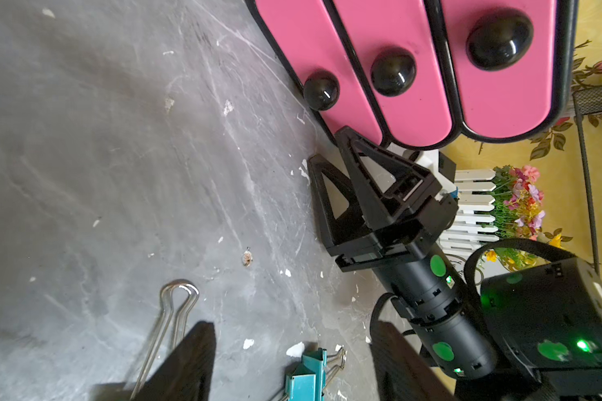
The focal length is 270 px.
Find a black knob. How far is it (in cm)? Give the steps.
Pixel: (501, 37)
Edges: (489, 14), (510, 65)
Span in the image = √((510 − 489)² + (65 − 14)²) = 55 px
True span ≈ 2.9 cm
Depth = focal length × true span / span in the image = 270 × 2.9 / 55 = 14.2 cm
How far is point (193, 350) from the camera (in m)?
0.082
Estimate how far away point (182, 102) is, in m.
0.169
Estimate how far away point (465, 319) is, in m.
0.208
